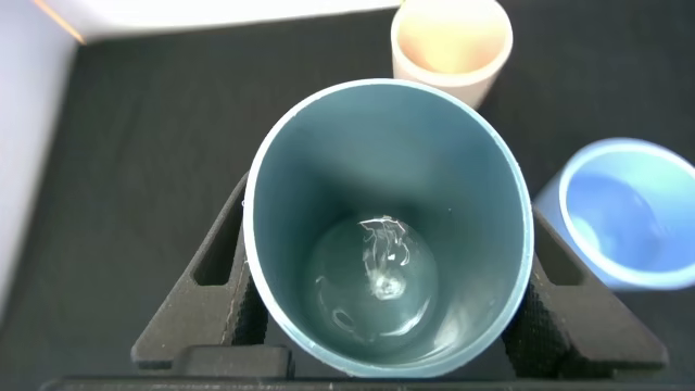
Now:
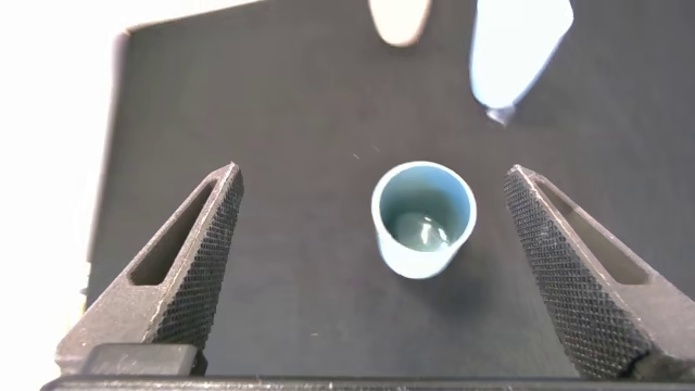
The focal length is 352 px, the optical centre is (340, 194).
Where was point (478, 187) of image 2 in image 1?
out of view
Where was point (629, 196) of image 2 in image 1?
out of view
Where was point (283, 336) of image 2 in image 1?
out of view
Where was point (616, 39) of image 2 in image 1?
out of view
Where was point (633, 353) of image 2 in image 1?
on the gripper
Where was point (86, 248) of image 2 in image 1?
out of view
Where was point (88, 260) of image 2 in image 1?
out of view
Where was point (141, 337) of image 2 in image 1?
on the gripper
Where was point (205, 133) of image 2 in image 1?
[154, 228]
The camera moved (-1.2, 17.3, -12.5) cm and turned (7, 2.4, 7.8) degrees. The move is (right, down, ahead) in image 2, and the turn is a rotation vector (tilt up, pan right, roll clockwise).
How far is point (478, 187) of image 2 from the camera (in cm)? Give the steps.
Same point in image 1: out of view, so can't triangulate
Estimated depth: about 35.2 cm
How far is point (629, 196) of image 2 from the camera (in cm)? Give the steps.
Same point in image 1: out of view, so can't triangulate
Estimated depth: about 32.6 cm
